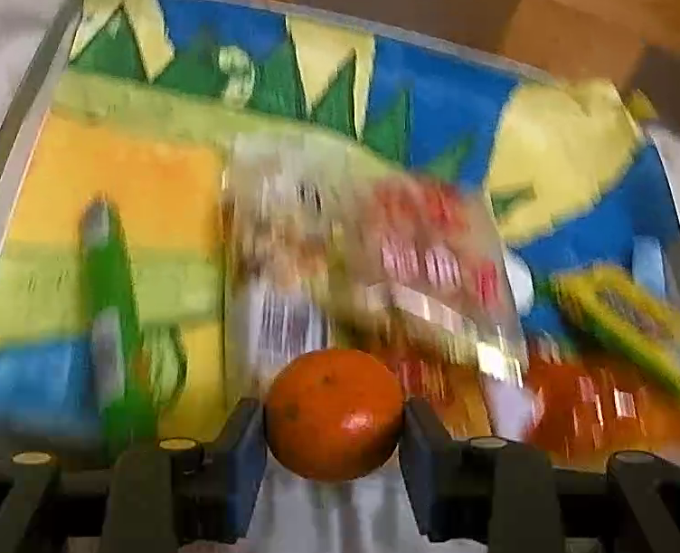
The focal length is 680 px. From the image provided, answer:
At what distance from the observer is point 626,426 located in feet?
0.860

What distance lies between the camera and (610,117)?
0.395 meters

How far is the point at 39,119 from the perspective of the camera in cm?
29.8

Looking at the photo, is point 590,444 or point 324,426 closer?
point 324,426

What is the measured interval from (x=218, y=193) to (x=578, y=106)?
0.235m

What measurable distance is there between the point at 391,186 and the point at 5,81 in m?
0.205

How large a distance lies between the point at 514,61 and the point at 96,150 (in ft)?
0.901

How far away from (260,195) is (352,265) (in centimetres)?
5.6

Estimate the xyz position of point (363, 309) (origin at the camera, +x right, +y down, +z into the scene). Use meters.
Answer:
(0.009, 0.013, 0.261)

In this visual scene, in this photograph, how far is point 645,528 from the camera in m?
0.073

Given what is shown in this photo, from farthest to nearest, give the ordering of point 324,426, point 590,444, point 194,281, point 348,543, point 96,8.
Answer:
point 96,8 > point 194,281 > point 590,444 > point 348,543 > point 324,426

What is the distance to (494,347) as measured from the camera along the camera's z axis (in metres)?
0.255

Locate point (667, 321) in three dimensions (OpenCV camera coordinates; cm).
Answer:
(16.2, 2.3, 30.3)

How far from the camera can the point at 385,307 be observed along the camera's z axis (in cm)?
25.7

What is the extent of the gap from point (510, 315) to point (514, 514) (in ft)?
0.615

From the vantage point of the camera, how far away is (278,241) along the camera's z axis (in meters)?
0.274

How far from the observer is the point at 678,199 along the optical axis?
398 mm

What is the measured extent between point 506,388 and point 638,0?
30.8cm

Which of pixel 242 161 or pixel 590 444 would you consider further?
pixel 242 161

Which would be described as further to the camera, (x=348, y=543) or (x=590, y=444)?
(x=590, y=444)

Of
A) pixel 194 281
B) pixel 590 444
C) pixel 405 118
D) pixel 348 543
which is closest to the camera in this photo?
pixel 348 543

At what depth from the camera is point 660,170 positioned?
0.365m

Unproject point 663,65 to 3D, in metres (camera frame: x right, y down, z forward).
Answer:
(0.246, -0.158, 0.449)
